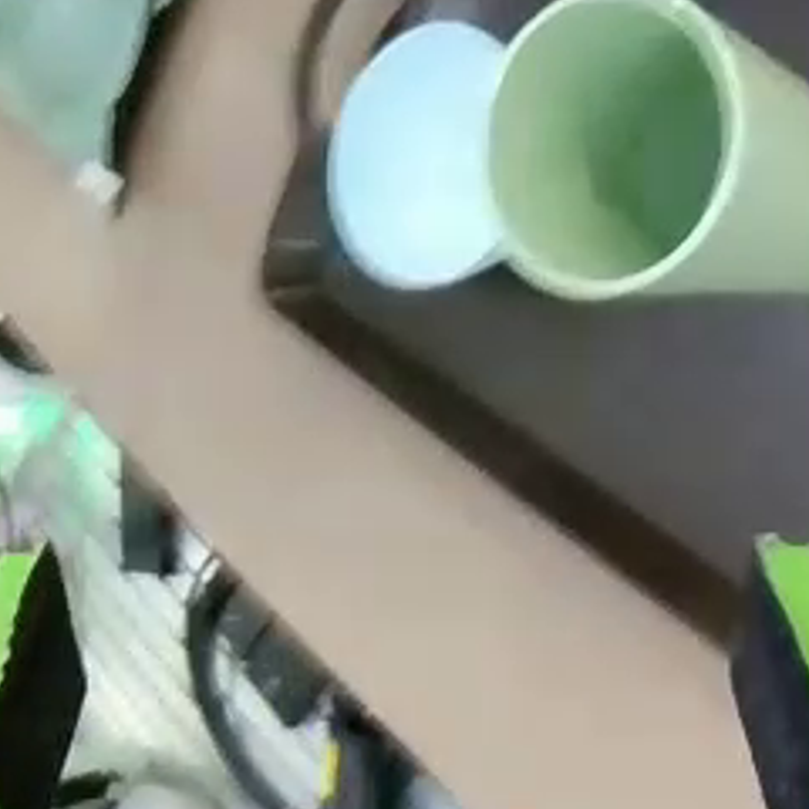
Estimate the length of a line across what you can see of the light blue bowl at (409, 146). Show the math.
Physical size ≈ 11.3 cm
Edge pixels: (412, 288), (417, 29)
Apparent size = √((417 − 412)² + (288 − 29)²) = 259 px
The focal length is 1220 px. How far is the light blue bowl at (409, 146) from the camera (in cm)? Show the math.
Depth = focal length × physical size / apparent size = 1220 × 11.3 / 259 = 53.2 cm
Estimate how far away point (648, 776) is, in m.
0.477
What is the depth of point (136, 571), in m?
0.960
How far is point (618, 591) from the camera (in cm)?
49.8
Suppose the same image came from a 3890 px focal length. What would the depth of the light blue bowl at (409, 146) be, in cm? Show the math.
Depth = focal length × physical size / apparent size = 3890 × 11.3 / 259 = 169.7 cm
